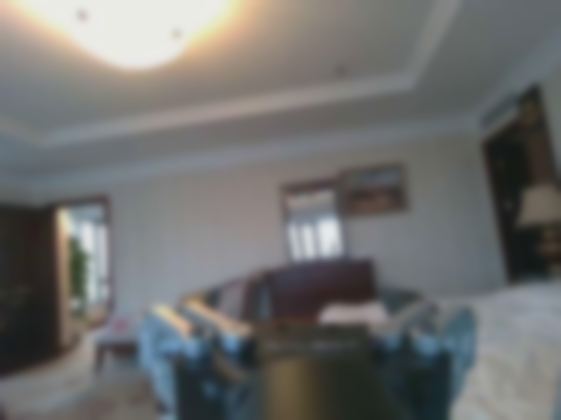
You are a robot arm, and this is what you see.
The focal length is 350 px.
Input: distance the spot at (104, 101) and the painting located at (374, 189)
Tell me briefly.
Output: My estimate is 3.10 m.
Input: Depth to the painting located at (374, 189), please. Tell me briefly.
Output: Somewhere near 4.30 m.
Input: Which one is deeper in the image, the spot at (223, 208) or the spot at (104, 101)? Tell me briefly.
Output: The farther one is the spot at (223, 208).
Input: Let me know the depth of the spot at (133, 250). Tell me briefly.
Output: 4.39 m.
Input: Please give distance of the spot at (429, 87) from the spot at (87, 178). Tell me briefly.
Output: 4.26 m or so.
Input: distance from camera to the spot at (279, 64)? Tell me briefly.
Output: 2.94 m.
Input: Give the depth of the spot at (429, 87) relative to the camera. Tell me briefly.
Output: The camera is 3.47 m from the spot at (429, 87).
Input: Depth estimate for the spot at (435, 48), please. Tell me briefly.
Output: I'd say 2.78 m.
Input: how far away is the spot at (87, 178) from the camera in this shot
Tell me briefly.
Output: Looks like 4.54 m.
